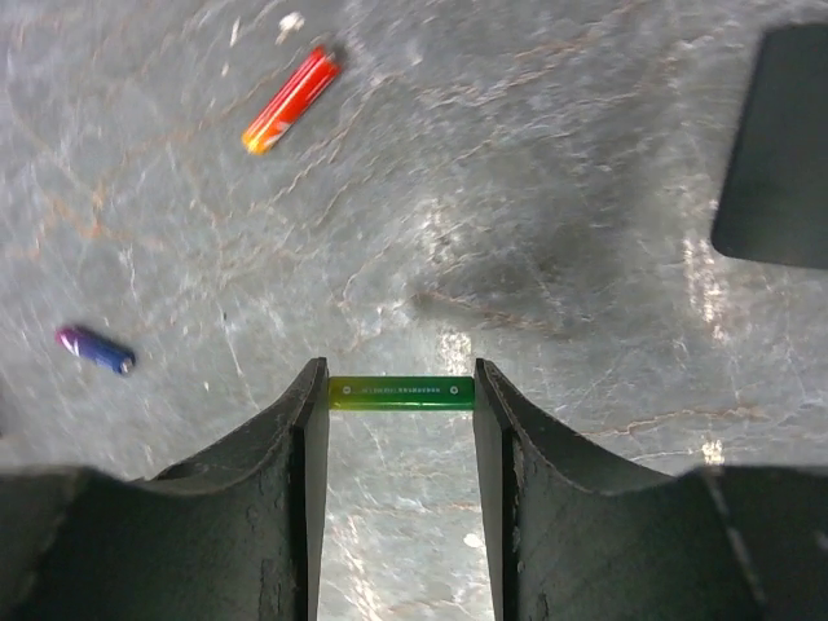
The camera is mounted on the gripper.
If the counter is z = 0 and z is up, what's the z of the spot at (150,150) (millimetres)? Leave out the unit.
0
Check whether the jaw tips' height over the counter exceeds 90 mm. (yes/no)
No.
